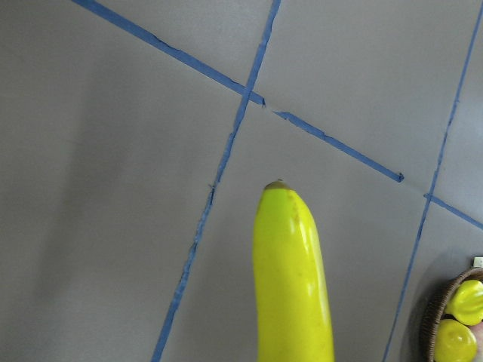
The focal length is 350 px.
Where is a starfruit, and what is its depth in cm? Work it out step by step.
Location: (465, 305)
Edges: (464, 282), (464, 323)
Size in the image = 323 − 282 = 41 px
Actual size ≈ 6.8 cm
Depth = focal length × actual size ÷ size in the image = 350 × 6.8 ÷ 41 = 58.0 cm
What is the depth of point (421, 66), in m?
0.550
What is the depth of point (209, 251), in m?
0.379
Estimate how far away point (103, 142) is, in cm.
31.2
